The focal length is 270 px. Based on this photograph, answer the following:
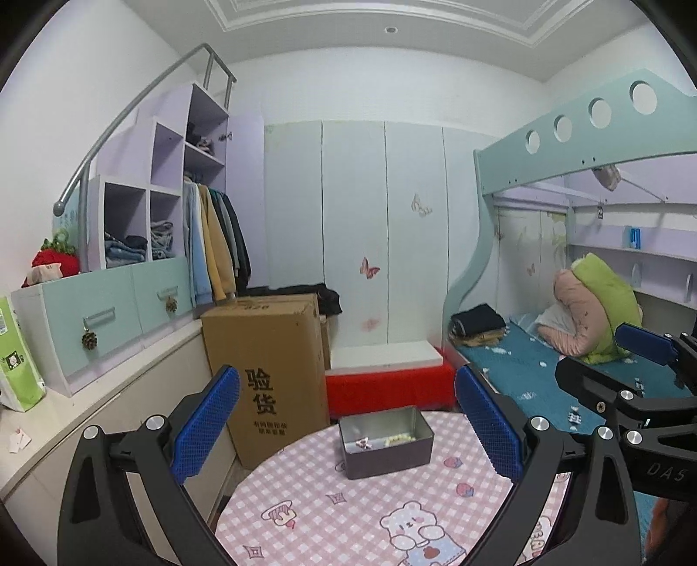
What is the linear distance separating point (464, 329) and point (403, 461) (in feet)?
4.121

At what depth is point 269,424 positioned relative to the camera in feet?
3.419

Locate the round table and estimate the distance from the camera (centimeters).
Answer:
[331,514], 28.9 centimeters

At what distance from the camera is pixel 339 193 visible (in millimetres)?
1591

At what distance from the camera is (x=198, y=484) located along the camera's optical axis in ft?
2.408

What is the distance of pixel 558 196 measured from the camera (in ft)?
5.080

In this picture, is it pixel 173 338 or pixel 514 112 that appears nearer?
pixel 173 338

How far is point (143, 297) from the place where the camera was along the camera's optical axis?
73.9 centimetres

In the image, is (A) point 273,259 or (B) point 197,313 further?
(A) point 273,259

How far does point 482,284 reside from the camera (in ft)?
5.595

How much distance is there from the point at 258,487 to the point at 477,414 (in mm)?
415

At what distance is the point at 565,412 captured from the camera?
2.394 ft

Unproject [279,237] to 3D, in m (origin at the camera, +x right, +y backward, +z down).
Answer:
(-0.440, -1.624, -0.343)

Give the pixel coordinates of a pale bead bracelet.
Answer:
(401,439)

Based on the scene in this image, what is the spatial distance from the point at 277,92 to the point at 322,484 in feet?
6.720

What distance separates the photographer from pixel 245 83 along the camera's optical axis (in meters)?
1.400

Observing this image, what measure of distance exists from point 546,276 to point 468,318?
0.870 meters

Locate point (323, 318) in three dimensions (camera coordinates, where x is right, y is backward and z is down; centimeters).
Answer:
(-13.9, -143.9, 14.4)
